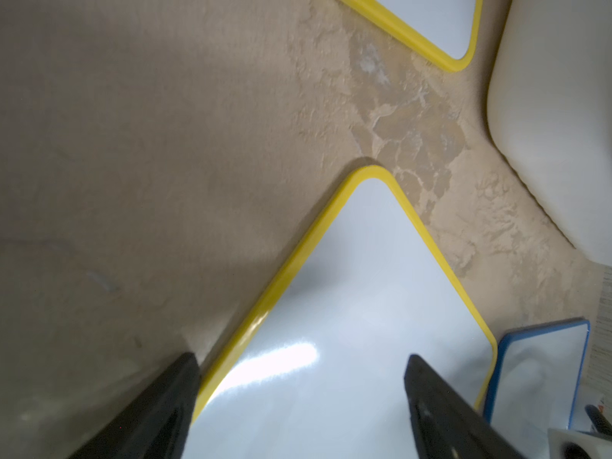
### please estimate depth for the spot located at (567, 139)
Use inches. Leave out the unit.
6.4

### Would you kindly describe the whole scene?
Flat white panels with coloured rims lie on a brown, worn-looking surface, with dark gripper fingers at the bottom of the view. A smooth white object with rounded edges is partly visible at the upper right.

### quick check: the point at (463, 86) or the point at (192, 201) closer to cam?
point at (192, 201)

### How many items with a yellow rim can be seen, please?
There are two items with a yellow rim.

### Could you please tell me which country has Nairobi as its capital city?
Kenya

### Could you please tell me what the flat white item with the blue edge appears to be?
A small white board

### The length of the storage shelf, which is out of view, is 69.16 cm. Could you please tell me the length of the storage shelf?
The storage shelf is 69.16 cm long.

